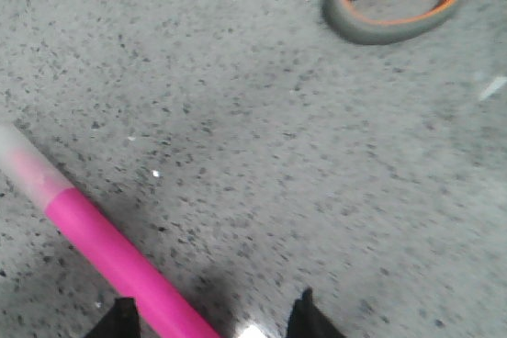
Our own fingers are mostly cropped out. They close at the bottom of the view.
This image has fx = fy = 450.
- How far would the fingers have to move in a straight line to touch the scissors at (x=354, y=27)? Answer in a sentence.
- The scissors at (x=354, y=27) are 5.9 inches away.
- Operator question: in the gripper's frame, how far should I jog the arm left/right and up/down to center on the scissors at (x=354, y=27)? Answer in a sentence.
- Go 2.4 inches right and 2.9 inches up.
